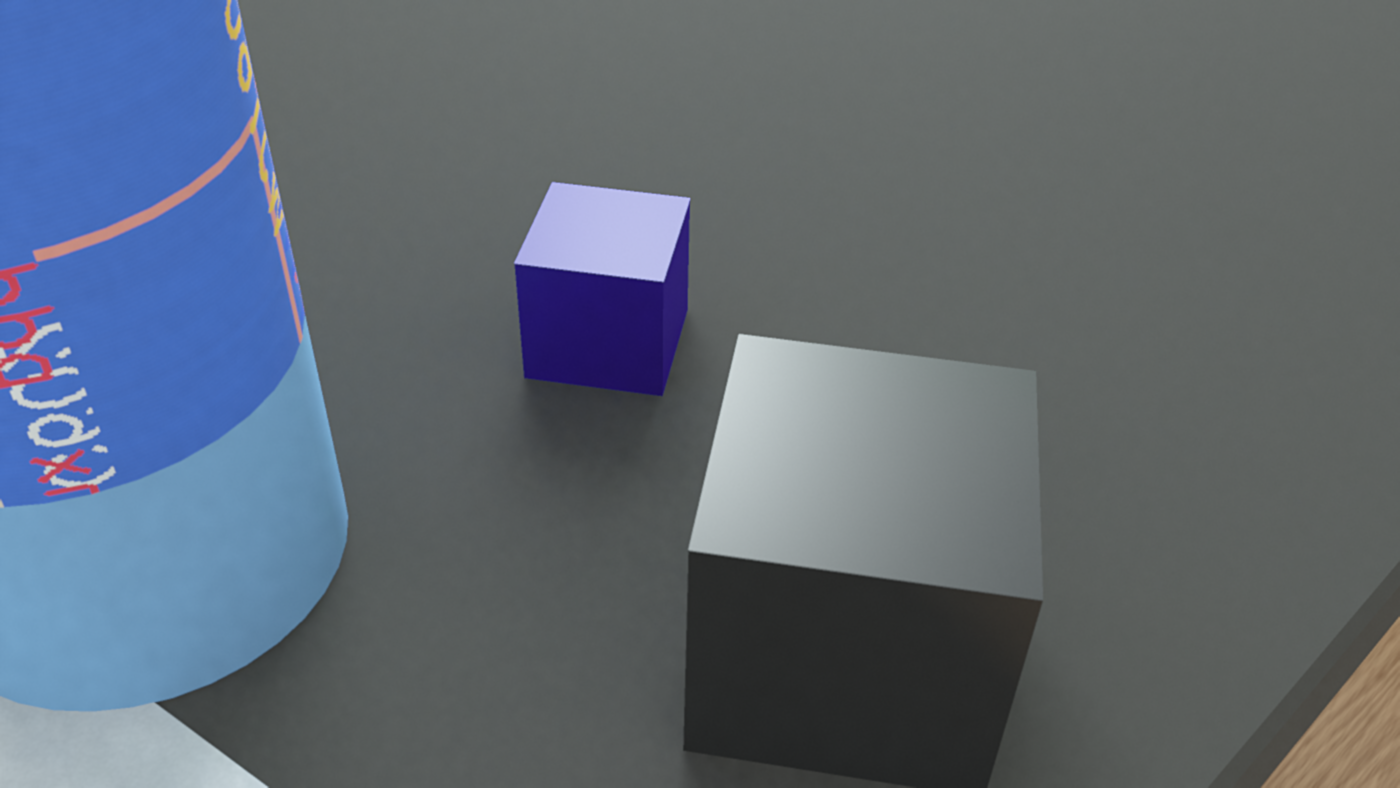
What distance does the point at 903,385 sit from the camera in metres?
0.176

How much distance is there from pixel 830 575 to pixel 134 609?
89 mm

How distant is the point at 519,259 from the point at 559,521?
0.144 ft

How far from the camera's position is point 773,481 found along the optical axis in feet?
0.533

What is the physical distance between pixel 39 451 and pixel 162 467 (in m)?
0.014

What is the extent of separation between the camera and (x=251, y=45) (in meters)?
0.327

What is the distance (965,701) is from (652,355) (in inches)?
3.46

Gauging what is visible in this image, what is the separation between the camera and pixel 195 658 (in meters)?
0.182

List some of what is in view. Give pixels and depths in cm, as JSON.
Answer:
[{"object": "cube", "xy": [864, 564], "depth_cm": 15.3}]

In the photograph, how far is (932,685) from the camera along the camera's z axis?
0.162 metres

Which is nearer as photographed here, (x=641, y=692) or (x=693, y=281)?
(x=641, y=692)

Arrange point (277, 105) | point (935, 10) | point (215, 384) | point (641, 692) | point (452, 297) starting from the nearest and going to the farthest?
1. point (215, 384)
2. point (641, 692)
3. point (452, 297)
4. point (277, 105)
5. point (935, 10)

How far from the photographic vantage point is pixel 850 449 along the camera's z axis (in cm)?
16.7

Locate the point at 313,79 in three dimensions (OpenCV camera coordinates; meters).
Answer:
(-0.091, -0.074, 0.315)

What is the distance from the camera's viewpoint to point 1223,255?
0.885ft

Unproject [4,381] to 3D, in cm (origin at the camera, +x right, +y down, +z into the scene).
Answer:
(-7.5, -0.1, 14.4)

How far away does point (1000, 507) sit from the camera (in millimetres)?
160

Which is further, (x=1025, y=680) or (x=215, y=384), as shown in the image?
(x=1025, y=680)
